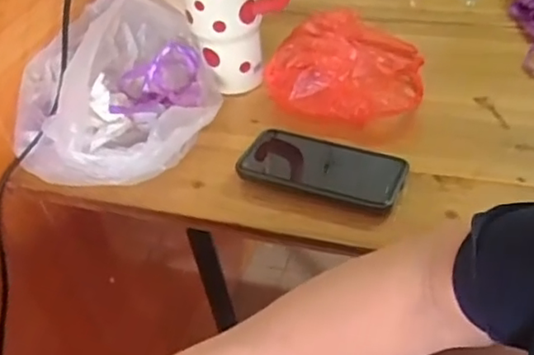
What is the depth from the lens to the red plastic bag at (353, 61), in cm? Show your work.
Opposite edges: (264, 70), (422, 69)
True span across the view ~ 18.7 cm
Apparent span = sqrt((422 - 264)**2 + (70 - 69)**2) = 158 px
Focal length ~ 620 px
Depth = focal length * true span / apparent span = 620 * 18.7 / 158 = 73.4 cm
